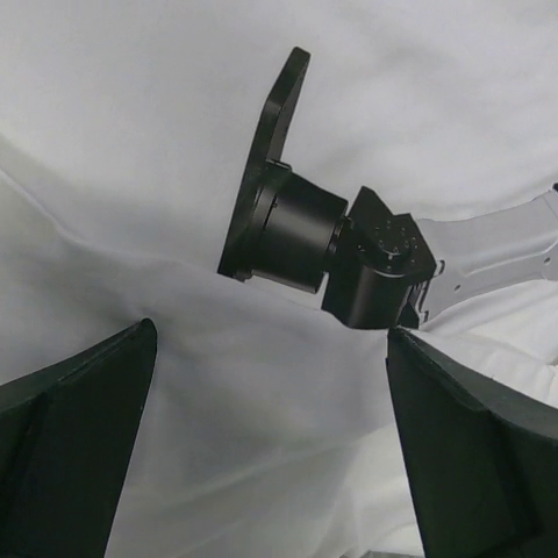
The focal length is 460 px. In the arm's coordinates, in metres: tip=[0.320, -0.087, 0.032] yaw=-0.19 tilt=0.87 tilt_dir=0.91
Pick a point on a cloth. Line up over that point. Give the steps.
Cloth: at (85, 128)
Going straight down, the gripper lands at: (246, 324)
Offset right in the image ≈ -0.051 m
Offset up in the image ≈ 0.065 m
Image right, in the arm's axes = (cos(yaw), sin(yaw)) = (cos(-0.19), sin(-0.19)) = (0.982, -0.189)
Image up, in the arm's axes = (-sin(yaw), cos(yaw)) = (0.189, 0.982)
Move = offset right × image right + offset up × image up = -0.051 × (0.982, -0.189) + 0.065 × (0.189, 0.982) = (-0.038, 0.073) m
Target = tip + move = (0.320, -0.087) + (-0.038, 0.073) = (0.282, -0.014) m
Length of the move = √((-0.038)² + 0.073²) = 0.082 m
Lined up already (within 0.02 m)? 0.082 ≥ 0.02, so no
